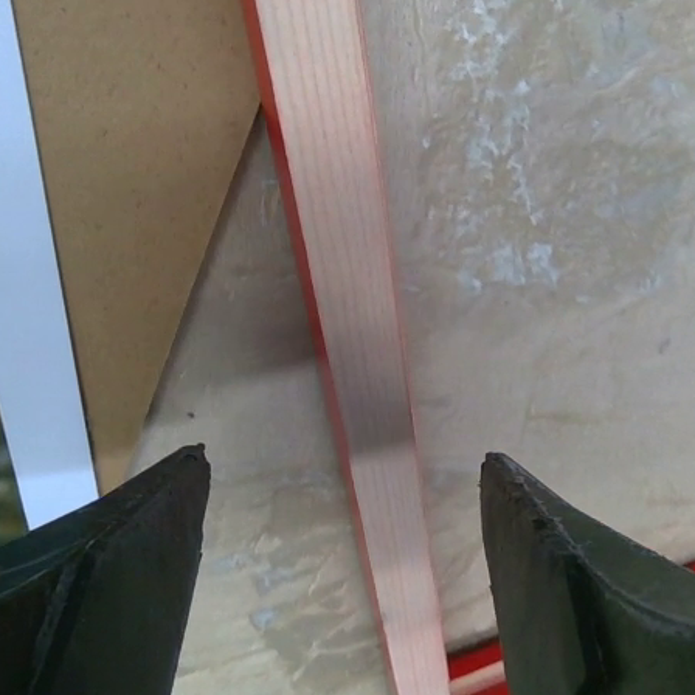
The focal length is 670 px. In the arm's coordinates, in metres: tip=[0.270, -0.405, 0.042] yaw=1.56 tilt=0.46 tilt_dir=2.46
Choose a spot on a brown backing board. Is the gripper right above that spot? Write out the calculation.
Brown backing board: pixel (131, 41)
Going straight down, the gripper lands at: (343, 459)
Gap right in the image ~ -0.033 m
Gap up in the image ~ 0.085 m
Image right, in the arm's axes = (cos(yaw), sin(yaw)) = (cos(1.56), sin(1.56)) = (0.011, 1.000)
Image up, in the arm's axes = (-sin(yaw), cos(yaw)) = (-1.000, 0.011)
Move = gap right * image right + gap up * image up = -0.033 * (0.011, 1.000) + 0.085 * (-1.000, 0.011) = (-0.085, -0.032) m
New position = tip + move = (0.270, -0.405) + (-0.085, -0.032) = (0.185, -0.437) m
Length of the move = sqrt((-0.085)**2 + (-0.032)**2) = 0.091 m
Lined up (within 0.02 m)? 0.091 >= 0.02, so no
